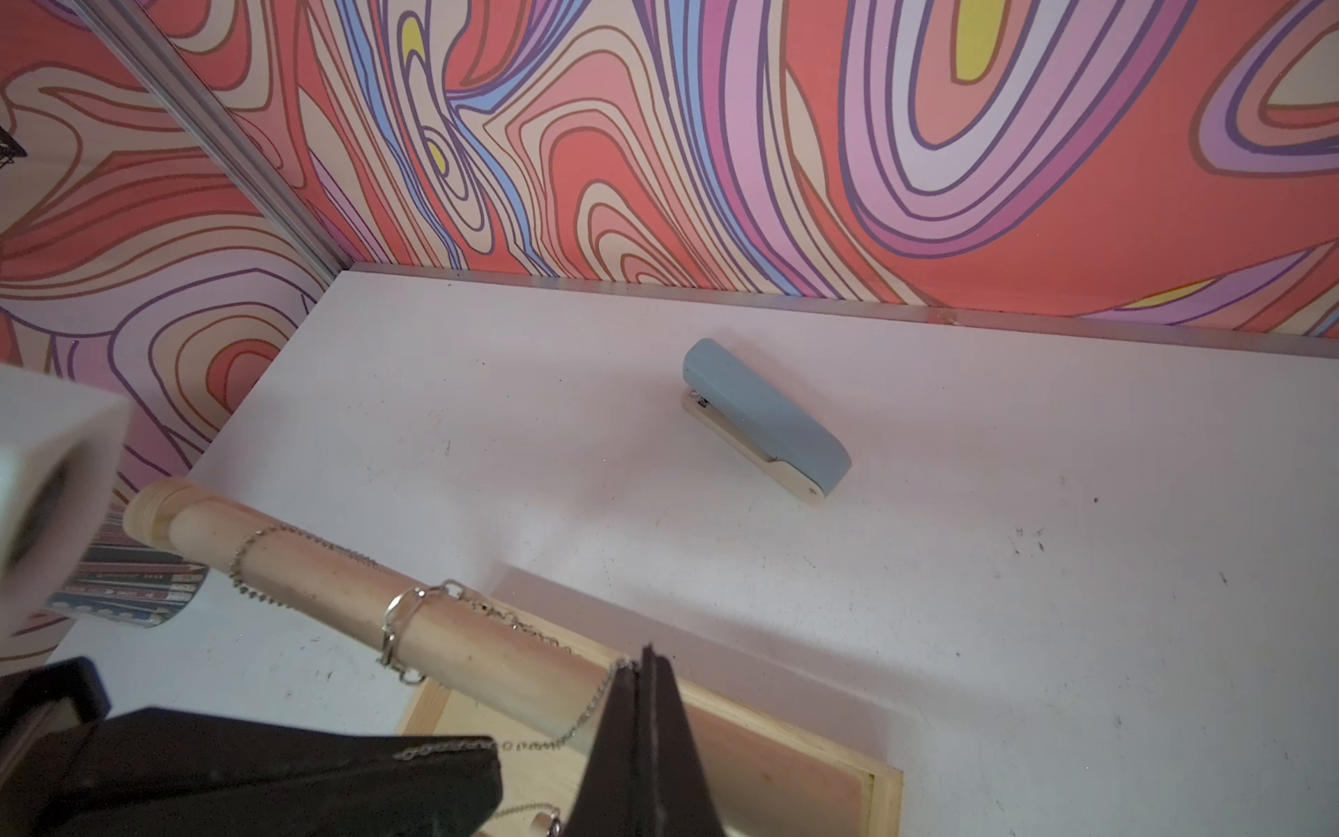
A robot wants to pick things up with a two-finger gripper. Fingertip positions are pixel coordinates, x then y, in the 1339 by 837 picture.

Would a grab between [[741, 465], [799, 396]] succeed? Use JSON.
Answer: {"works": true}

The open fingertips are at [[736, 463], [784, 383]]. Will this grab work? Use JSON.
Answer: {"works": true}

